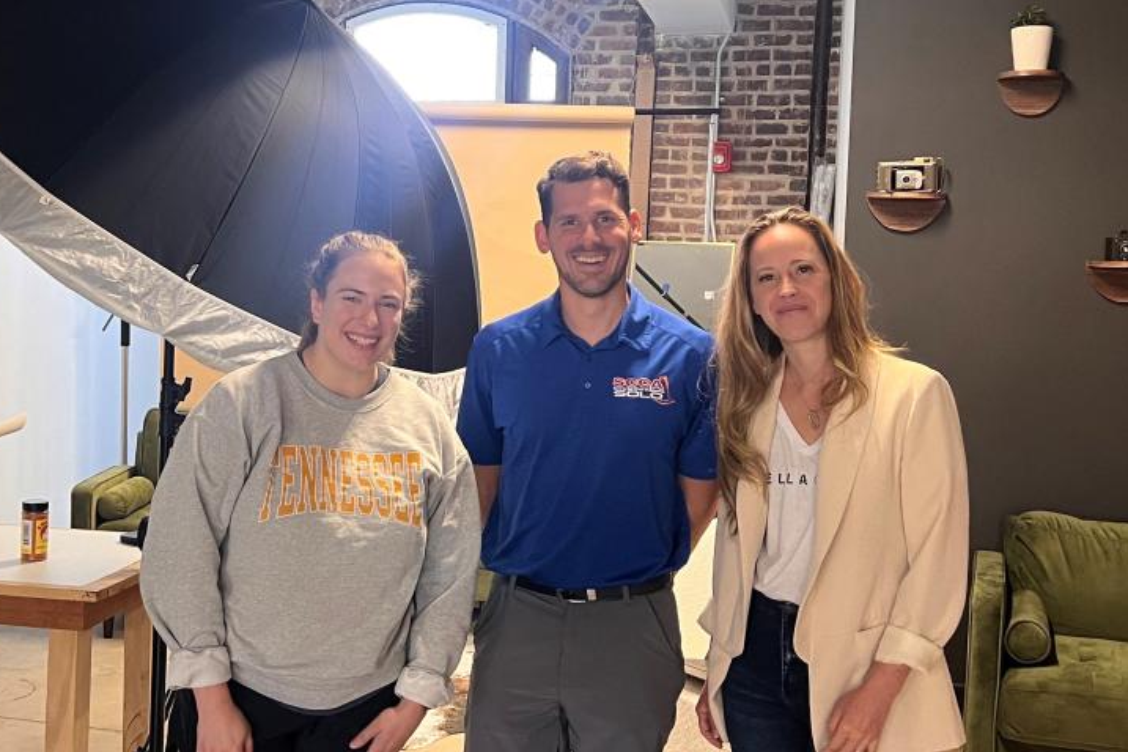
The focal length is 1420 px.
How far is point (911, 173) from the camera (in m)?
4.984
